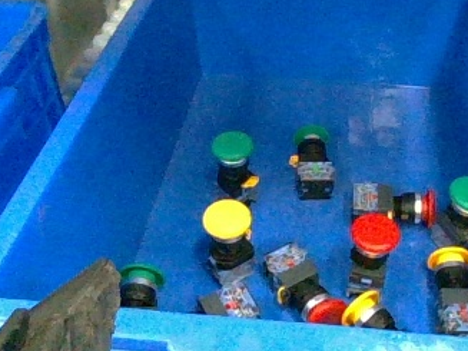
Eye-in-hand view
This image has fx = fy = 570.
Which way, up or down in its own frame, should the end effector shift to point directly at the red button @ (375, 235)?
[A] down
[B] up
[A] down
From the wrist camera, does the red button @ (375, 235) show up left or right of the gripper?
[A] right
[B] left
[A] right
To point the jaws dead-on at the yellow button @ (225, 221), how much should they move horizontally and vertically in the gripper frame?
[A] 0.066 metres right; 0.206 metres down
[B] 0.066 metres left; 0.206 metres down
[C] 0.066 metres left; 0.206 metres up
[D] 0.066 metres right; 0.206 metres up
[B] 0.066 metres left; 0.206 metres down
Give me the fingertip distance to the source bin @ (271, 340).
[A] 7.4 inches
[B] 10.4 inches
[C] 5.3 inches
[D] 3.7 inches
[A] 7.4 inches
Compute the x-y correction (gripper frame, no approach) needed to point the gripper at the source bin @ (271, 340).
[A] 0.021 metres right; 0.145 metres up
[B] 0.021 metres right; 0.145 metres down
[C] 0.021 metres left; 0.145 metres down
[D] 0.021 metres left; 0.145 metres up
[C] 0.021 metres left; 0.145 metres down
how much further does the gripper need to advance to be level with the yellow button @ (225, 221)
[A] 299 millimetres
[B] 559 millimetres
[A] 299 millimetres
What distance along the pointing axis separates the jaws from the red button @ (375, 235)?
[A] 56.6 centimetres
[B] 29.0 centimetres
[B] 29.0 centimetres
